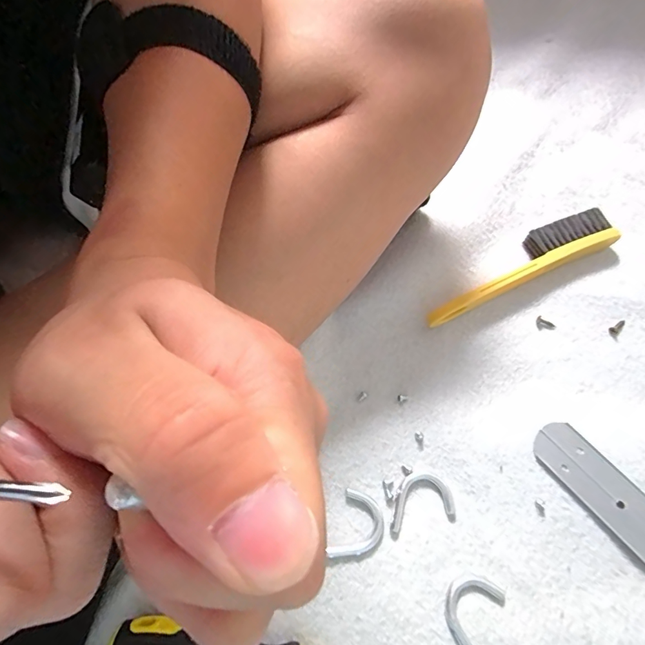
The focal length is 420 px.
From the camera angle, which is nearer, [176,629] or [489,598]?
[176,629]

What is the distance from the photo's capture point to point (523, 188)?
35.5cm

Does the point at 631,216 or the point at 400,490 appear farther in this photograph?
the point at 631,216

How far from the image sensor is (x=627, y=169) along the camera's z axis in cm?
36.1

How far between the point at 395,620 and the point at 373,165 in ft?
0.878

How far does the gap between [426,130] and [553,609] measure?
0.295m

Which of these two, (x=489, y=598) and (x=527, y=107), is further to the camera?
(x=527, y=107)

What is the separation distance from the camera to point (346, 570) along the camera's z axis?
0.863ft

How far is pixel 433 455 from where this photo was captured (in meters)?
0.287

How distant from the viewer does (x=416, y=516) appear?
275mm

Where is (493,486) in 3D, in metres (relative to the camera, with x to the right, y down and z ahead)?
(0.116, 0.110, 0.281)

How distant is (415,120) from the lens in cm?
22.7

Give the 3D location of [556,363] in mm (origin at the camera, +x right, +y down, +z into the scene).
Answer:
(177, 31, 314)

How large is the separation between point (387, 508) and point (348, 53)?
27.1cm

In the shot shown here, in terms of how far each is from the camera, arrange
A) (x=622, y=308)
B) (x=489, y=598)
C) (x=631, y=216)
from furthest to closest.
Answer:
(x=631, y=216) > (x=622, y=308) > (x=489, y=598)

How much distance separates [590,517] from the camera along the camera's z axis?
0.895ft

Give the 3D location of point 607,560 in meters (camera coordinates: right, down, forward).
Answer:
(0.181, 0.151, 0.265)

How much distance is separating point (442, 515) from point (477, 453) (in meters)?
0.048

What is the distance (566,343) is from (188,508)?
331 mm

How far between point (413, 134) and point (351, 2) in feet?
0.235

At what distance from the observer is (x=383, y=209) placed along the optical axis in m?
0.238

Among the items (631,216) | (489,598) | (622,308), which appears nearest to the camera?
(489,598)

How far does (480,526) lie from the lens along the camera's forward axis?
0.273m
